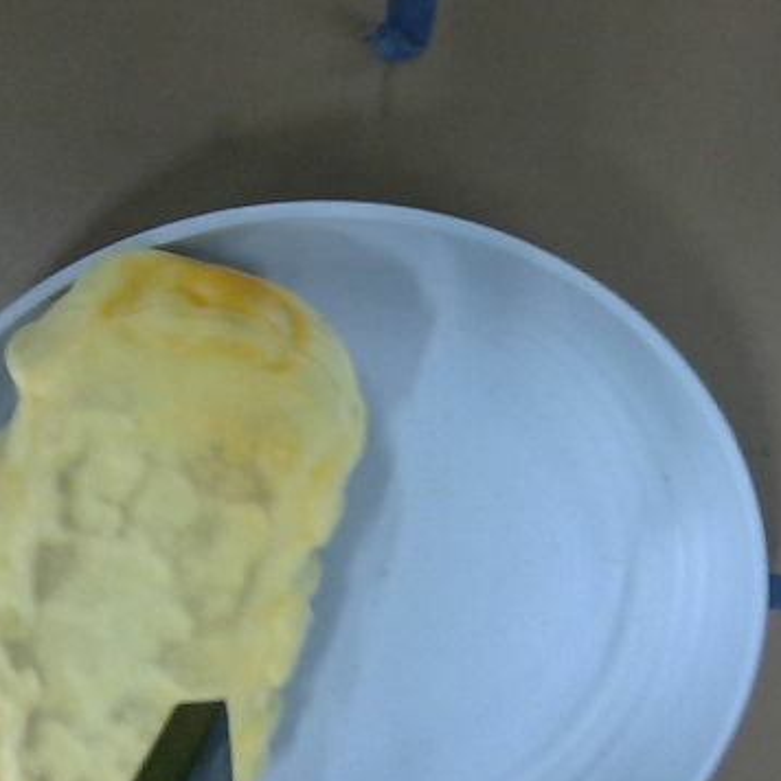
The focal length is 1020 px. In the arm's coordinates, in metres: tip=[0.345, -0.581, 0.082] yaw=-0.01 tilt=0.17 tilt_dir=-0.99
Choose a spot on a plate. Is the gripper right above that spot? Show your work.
Plate: at (521, 689)
Going straight down, the gripper lands at: (473, 501)
Offset right in the picture ≈ 0.012 m
Offset up in the picture ≈ -0.054 m
Picture right, in the arm's axes = (cos(yaw), sin(yaw)) = (cos(-0.01), sin(-0.01)) = (1.000, -0.010)
Picture up, in the arm's axes = (-sin(yaw), cos(yaw)) = (0.010, 1.000)
Move = offset right × picture right + offset up × picture up = 0.012 × (1.000, -0.010) + (-0.054) × (0.010, 1.000) = (0.011, -0.054) m
Goal = tip + move = (0.345, -0.581) + (0.011, -0.054) = (0.356, -0.635) m
Length of the move = √(0.011² + (-0.054)²) = 0.055 m
Lined up (within 0.02 m)? 0.055 ≥ 0.02, so no
